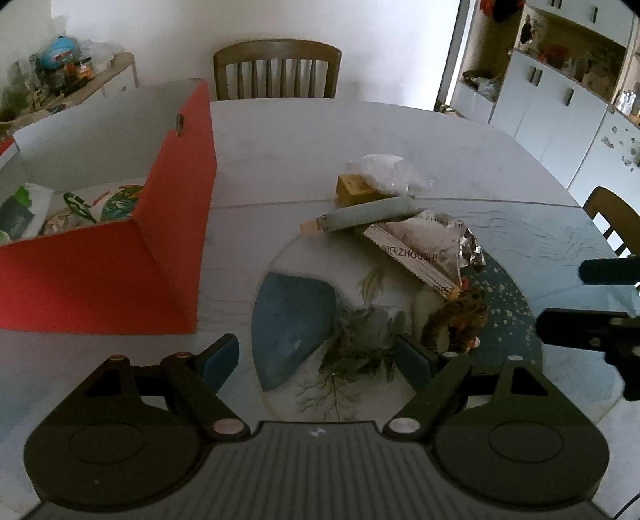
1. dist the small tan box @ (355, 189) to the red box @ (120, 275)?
198mm
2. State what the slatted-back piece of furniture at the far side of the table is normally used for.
It is a chair, normally used for sitting on.
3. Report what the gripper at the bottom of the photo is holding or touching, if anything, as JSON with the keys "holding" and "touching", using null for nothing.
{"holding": null, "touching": null}
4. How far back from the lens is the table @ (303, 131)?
385mm
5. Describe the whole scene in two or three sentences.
A pale round table with a marbled look stands in a room with white cabinets and wooden chairs. An open red box with packets inside sits on the left, and a small cluster of items, including a shiny packet, a grey-green cylindrical object and clear plastic, lies near the middle. Black gripper parts extend into view along the bottom and right edges.
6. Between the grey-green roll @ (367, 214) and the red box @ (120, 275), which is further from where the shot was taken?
the grey-green roll
